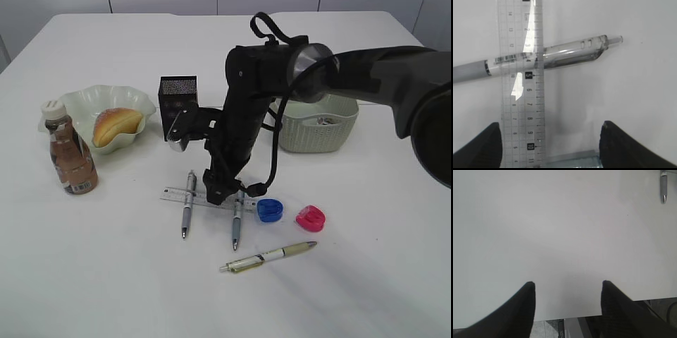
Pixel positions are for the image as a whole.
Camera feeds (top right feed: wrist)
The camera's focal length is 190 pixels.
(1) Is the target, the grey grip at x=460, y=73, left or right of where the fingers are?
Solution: left
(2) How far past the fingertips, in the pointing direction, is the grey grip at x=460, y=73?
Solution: 2.4 cm
